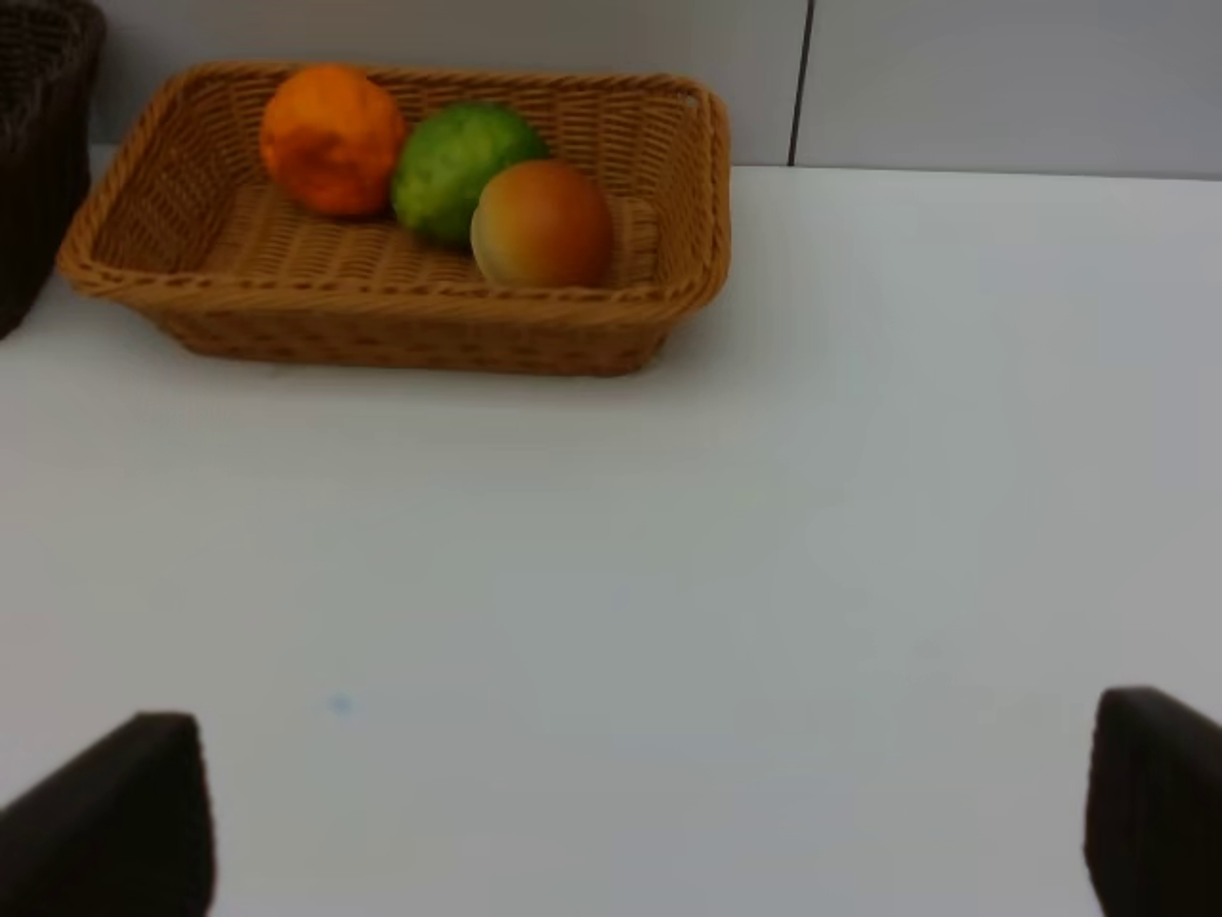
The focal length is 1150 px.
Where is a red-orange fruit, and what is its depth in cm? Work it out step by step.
Location: (547, 224)
Edges: (472, 223), (611, 223)
Span in the image = 611 - 472 = 139 px
Actual span: about 6.7 cm
Depth = focal length * actual span / span in the image = 1150 * 6.7 / 139 = 55.4 cm
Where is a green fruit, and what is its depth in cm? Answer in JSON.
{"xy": [464, 167], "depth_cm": 56.4}
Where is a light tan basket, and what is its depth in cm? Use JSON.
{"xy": [401, 329], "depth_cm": 52.3}
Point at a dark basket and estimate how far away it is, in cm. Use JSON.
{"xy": [39, 155], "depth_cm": 54.4}
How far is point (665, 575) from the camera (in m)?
0.47
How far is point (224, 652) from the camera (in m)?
0.45
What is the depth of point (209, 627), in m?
0.46
